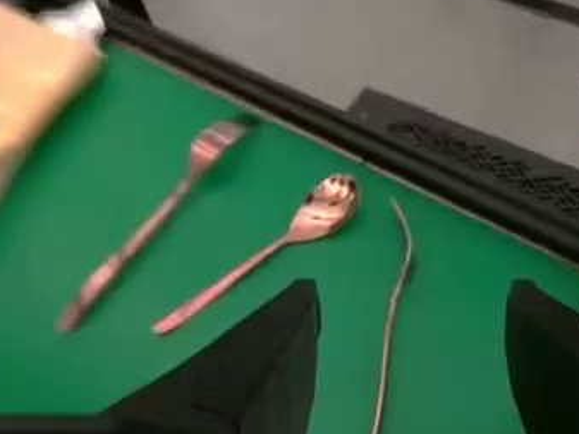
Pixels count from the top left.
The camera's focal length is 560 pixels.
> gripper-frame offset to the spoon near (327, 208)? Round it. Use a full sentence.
It's 0.03 metres left, 0.08 metres down and 0.25 metres forward in the gripper's frame.
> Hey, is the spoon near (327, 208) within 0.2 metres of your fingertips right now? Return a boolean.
false
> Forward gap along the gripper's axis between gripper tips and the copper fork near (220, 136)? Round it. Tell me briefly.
About 0.30 metres, forward only.
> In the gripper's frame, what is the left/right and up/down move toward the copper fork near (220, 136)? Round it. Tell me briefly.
The gripper should go 0.11 metres left and 0.04 metres down.
